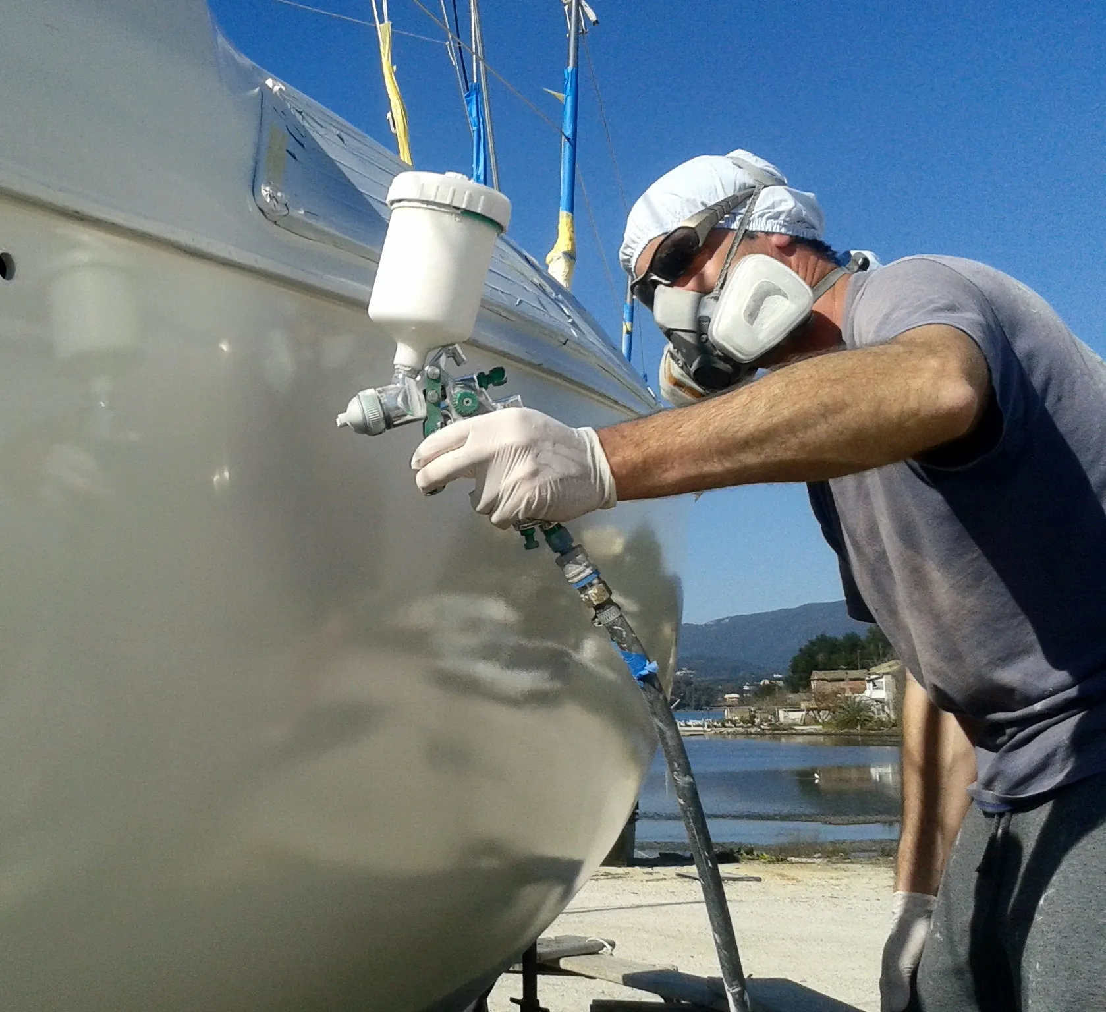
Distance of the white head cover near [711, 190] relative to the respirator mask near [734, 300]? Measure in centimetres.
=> Roughly 19.0 centimetres in a straight line.
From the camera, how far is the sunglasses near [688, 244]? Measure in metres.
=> Roughly 1.772 metres from the viewpoint.
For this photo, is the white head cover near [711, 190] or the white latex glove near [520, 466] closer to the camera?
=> The white latex glove sits closer.
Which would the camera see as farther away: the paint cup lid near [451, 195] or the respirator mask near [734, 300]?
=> The respirator mask is more distant.
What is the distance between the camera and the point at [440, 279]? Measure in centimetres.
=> Roughly 136.3 centimetres.
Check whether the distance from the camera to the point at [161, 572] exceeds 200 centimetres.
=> nope
